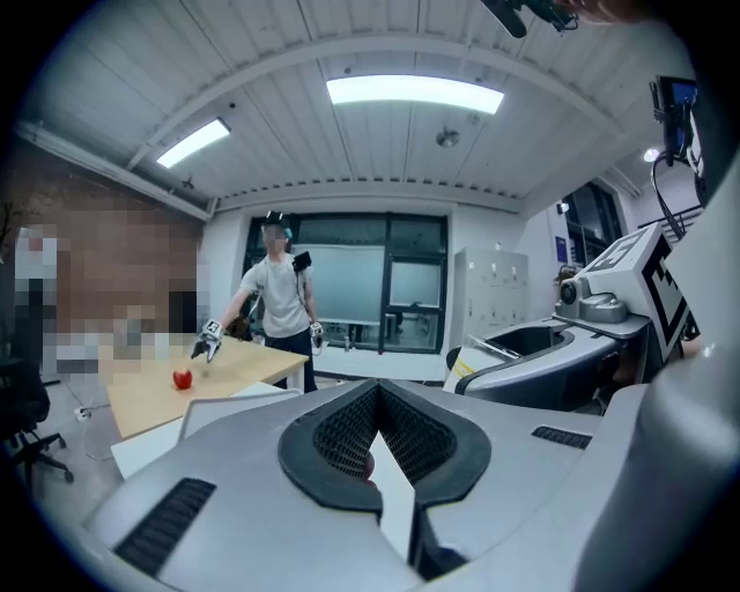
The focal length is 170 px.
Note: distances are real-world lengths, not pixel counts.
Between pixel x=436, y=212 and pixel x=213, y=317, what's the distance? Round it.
4.2 m
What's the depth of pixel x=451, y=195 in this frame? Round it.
2.2 m
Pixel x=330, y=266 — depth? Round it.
2.7 m
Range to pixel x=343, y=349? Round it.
2.5 m
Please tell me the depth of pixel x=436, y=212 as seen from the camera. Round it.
2.5 m
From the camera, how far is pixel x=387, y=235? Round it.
2.7 m
